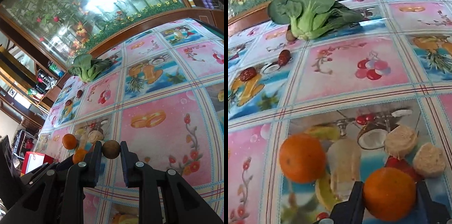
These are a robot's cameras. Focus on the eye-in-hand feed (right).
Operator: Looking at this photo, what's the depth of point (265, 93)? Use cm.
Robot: Around 24.0 cm.
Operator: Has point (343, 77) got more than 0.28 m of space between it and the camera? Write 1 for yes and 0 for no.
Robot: 0
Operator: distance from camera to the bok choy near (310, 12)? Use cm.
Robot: Depth: 28.7 cm.
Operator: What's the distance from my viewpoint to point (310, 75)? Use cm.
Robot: Looks like 24.0 cm.
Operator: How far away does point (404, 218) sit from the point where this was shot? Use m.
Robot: Close to 0.105 m.
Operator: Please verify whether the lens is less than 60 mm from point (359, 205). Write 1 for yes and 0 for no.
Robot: 0
